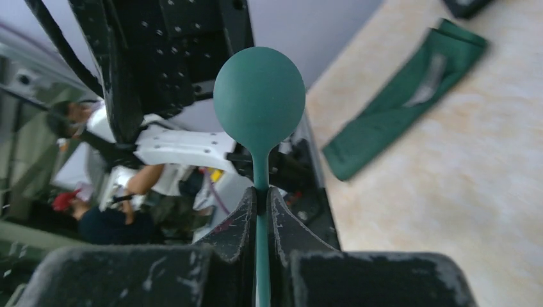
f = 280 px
Input: Compute the norm of the vector from the spot at pixel (18, 52) to the spot at pixel (504, 208). Report lengths in mm. A rough figure will do. Spell it out.
Output: nine hundred forty-five millimetres
Input: How big is the depth gap between the spot at pixel (27, 179) and the spot at pixel (504, 208)? Report lengths in mm. A rough figure will do. Spell it out.
Output: three thousand three hundred sixty-five millimetres
Input: How far back is the spot at pixel (514, 169) relative to the spot at pixel (233, 130), as seen by the camera? Report lengths in mm. A rough figure will do. Spell it out.
Output: one hundred thirty millimetres
